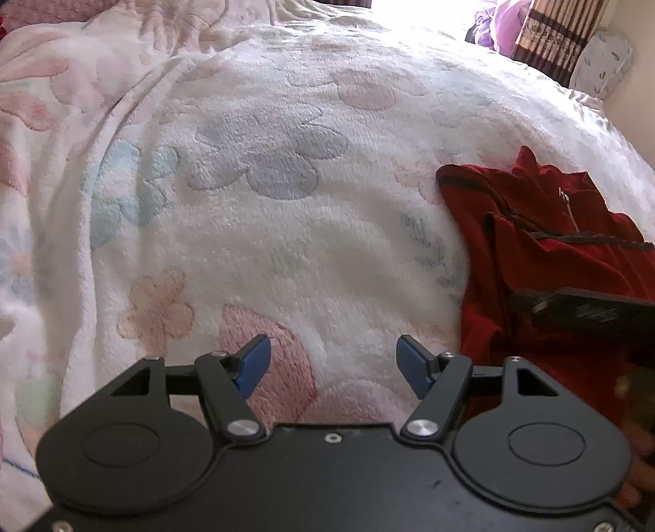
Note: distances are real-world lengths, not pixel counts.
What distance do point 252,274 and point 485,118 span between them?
422 mm

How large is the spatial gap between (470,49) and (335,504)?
121.0cm

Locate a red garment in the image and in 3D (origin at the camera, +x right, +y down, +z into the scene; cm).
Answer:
(544, 245), at (19.4, -2.0, 23.0)

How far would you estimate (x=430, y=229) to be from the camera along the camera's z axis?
23.2 cm

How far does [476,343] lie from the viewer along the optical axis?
17.3cm

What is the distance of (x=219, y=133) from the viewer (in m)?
0.278

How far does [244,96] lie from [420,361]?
0.360 m

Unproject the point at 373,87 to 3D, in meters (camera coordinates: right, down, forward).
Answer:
(0.059, -0.255, 0.378)

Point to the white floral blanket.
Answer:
(286, 163)

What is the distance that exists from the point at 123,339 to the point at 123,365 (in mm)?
18

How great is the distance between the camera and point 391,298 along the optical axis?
7.70 inches

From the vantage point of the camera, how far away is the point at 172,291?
7.15 inches

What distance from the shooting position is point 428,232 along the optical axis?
23.0 centimetres

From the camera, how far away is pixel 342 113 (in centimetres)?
32.2

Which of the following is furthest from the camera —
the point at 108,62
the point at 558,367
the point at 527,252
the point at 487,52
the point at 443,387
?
the point at 487,52

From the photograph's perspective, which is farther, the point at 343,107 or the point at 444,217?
the point at 343,107

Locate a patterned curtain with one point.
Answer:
(552, 37)

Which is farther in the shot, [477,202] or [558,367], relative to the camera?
[477,202]

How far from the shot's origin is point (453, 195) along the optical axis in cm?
25.4

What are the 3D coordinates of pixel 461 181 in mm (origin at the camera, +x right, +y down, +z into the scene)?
(119, -80, 257)
